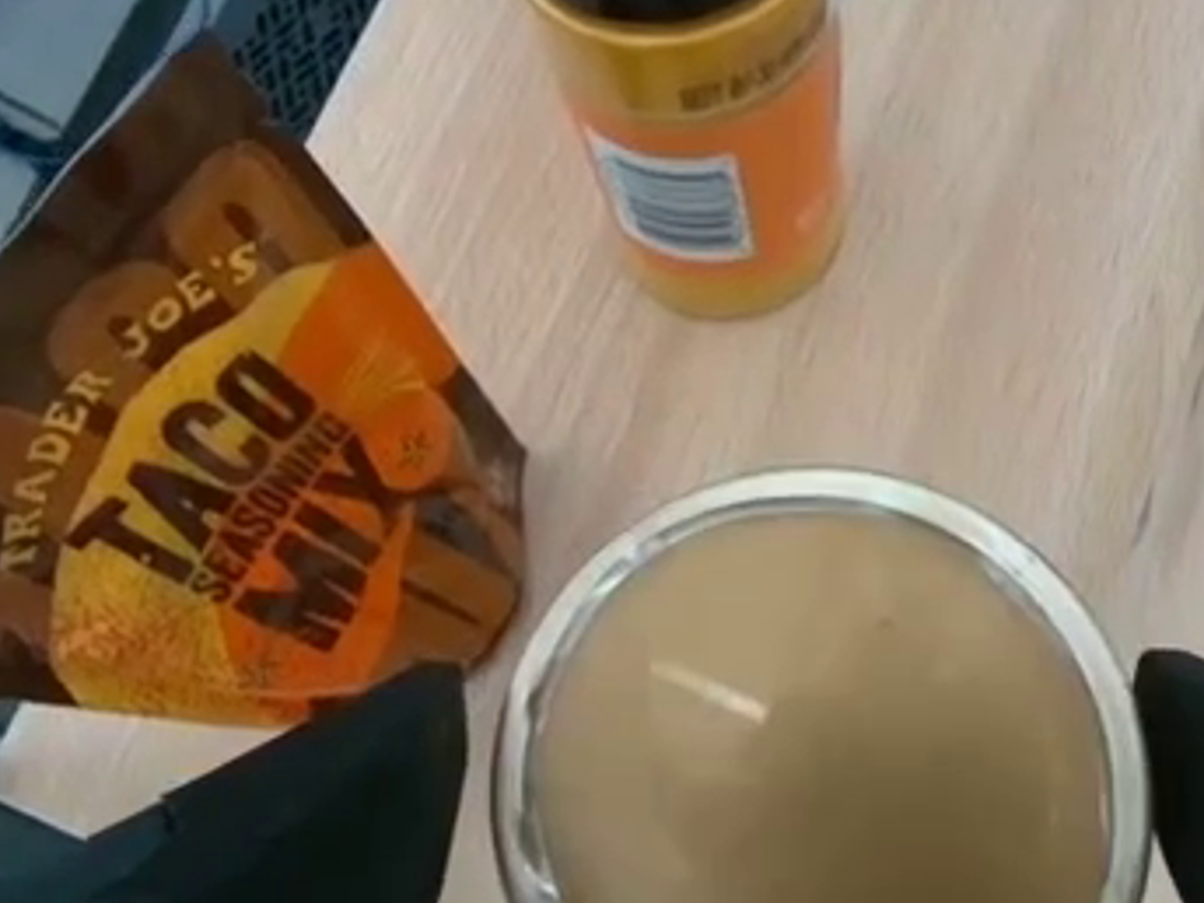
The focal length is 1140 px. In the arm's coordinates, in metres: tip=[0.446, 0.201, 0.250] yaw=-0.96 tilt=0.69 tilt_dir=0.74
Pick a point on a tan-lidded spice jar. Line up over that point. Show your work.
Tan-lidded spice jar: at (817, 789)
Spot straight below the gripper: (817, 709)
Gap right in the image ≈ 0.000 m
Gap up in the image ≈ -0.009 m
Image right, in the arm's axes = (cos(yaw), sin(yaw)) = (cos(-0.96), sin(-0.96)) = (0.574, -0.819)
Image up, in the arm's axes = (-sin(yaw), cos(yaw)) = (0.819, 0.574)
Move = gap right × image right + gap up × image up = 0.000 × (0.574, -0.819) + (-0.009) × (0.819, 0.574) = (-0.007, -0.005) m
New position = tip + move = (0.446, 0.201) + (-0.007, -0.005) = (0.439, 0.196) m
Length of the move = √((-0.007)² + (-0.005)²) = 0.009 m
Lined up already (within 0.02 m)? 0.009 < 0.02, so yes
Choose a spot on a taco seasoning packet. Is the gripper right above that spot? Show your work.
Taco seasoning packet: at (110, 470)
Spot straight below the gripper: (817, 709)
Gap right in the image ≈ -0.087 m
Gap up in the image ≈ 0.033 m
Image right, in the arm's axes = (cos(yaw), sin(yaw)) = (cos(-0.96), sin(-0.96)) = (0.574, -0.819)
Image up, in the arm's axes = (-sin(yaw), cos(yaw)) = (0.819, 0.574)
Move = gap right × image right + gap up × image up = -0.087 × (0.574, -0.819) + 0.033 × (0.819, 0.574) = (-0.023, 0.090) m
New position = tip + move = (0.446, 0.201) + (-0.023, 0.090) = (0.423, 0.291) m
Length of the move = √((-0.023)² + 0.090²) = 0.093 m
Lined up (within 0.02 m)? 0.093 ≥ 0.02, so no
